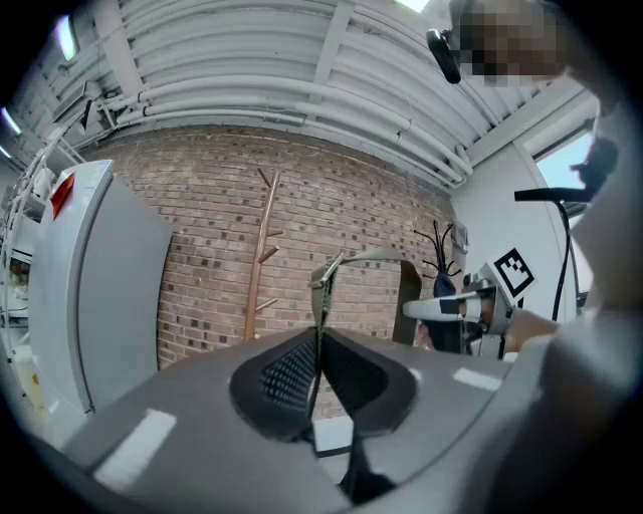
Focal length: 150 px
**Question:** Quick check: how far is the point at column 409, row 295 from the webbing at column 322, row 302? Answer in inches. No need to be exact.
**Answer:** 6 in.

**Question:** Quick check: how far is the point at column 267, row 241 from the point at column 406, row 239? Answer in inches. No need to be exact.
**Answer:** 41 in.

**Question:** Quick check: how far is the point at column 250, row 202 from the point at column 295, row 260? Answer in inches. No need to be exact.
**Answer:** 18 in.

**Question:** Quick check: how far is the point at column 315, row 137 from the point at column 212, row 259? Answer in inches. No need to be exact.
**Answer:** 50 in.

